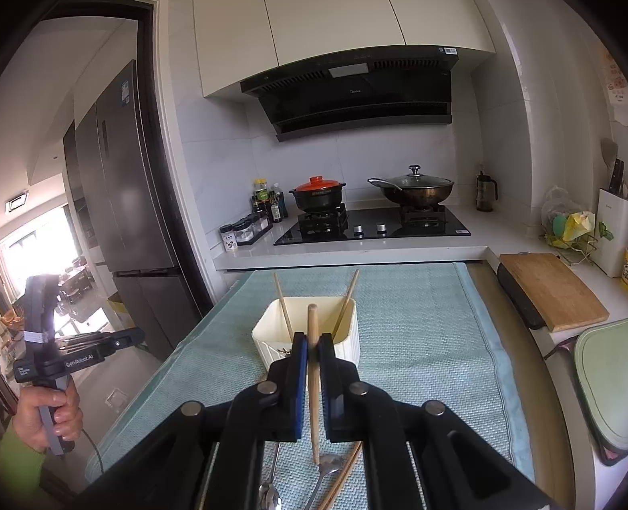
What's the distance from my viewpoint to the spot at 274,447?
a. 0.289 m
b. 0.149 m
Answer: a. 0.289 m
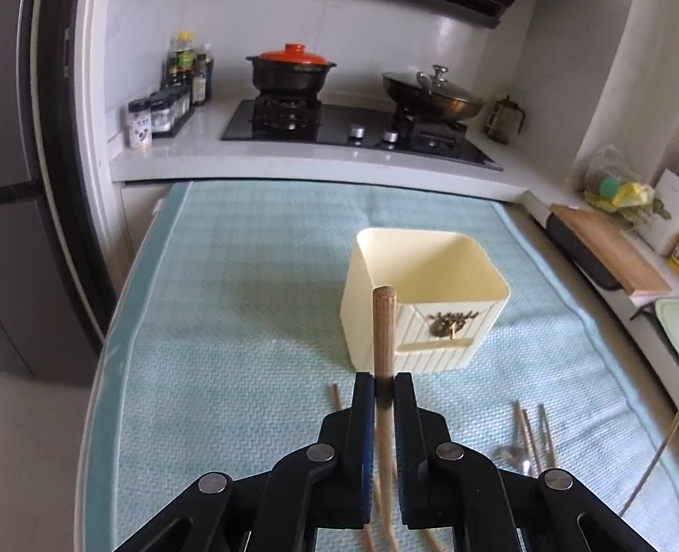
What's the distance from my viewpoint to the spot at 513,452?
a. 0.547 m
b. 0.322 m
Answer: b. 0.322 m
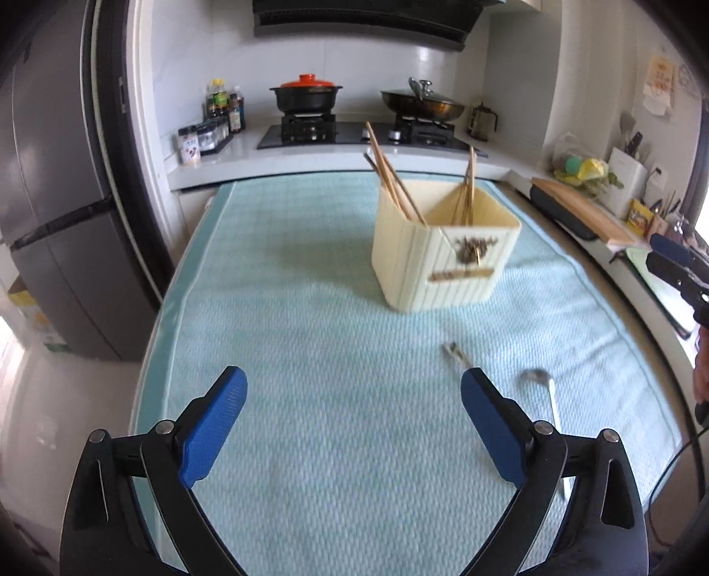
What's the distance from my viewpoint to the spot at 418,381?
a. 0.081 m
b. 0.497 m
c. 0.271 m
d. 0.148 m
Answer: c. 0.271 m
